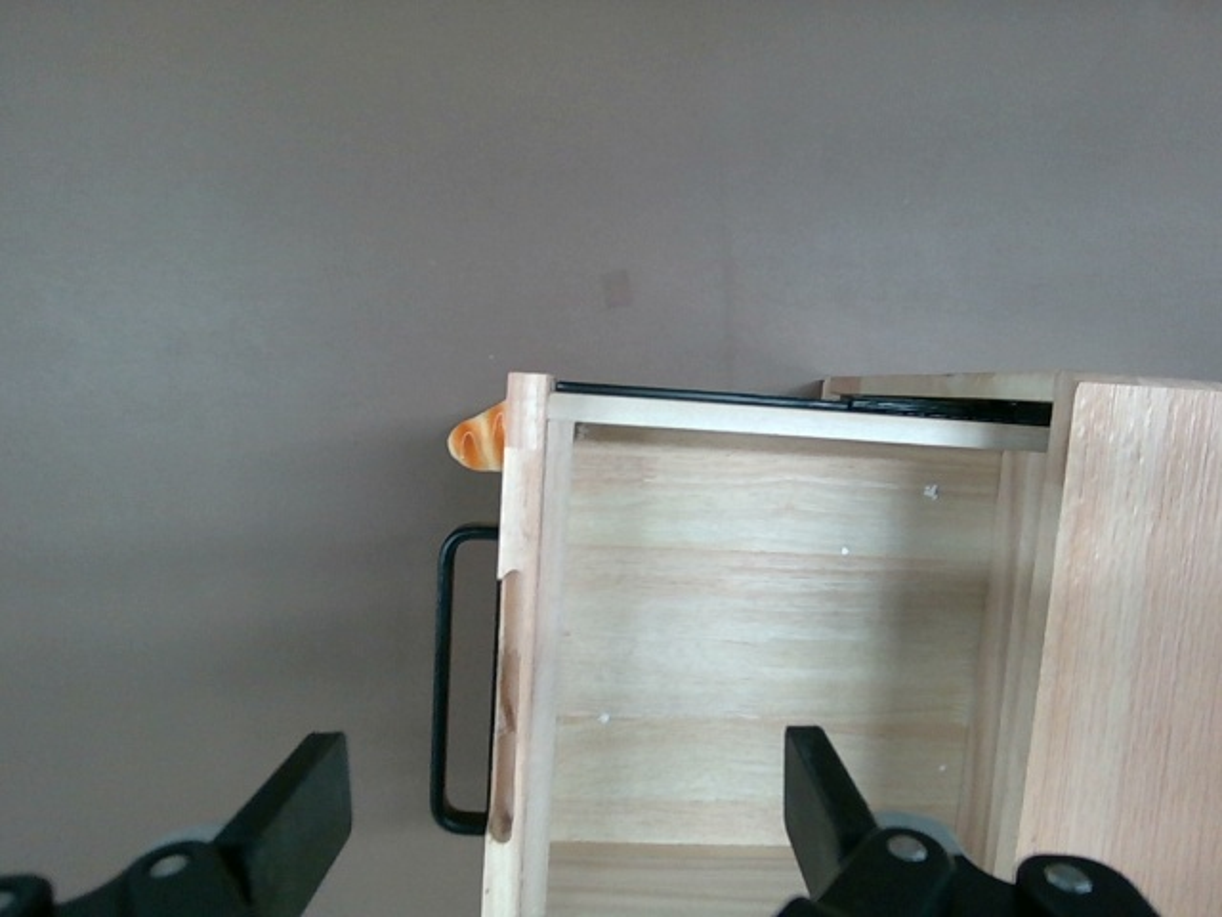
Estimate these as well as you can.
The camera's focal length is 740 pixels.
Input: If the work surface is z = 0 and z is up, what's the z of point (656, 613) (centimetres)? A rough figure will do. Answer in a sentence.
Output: It's 21 cm up.
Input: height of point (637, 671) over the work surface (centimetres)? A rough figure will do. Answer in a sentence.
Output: It's 21 cm up.
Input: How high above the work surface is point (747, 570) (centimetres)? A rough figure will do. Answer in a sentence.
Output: Its height is 21 cm.
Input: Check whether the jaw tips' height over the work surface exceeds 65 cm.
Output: nope
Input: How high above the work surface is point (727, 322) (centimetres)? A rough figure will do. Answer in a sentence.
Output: It's 0 cm up.
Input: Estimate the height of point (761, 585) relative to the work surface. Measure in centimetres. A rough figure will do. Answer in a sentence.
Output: It's 21 cm up.
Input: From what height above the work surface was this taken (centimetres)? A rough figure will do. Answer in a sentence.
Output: The camera is at 64 cm.
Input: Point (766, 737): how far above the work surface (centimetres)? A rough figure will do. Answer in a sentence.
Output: It's 21 cm up.
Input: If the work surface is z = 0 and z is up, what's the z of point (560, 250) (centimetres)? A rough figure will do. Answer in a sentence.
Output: Its height is 0 cm.
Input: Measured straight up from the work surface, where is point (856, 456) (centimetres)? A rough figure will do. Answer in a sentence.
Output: Its height is 21 cm.
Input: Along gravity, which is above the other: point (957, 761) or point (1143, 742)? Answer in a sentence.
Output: Point (1143, 742) is higher.
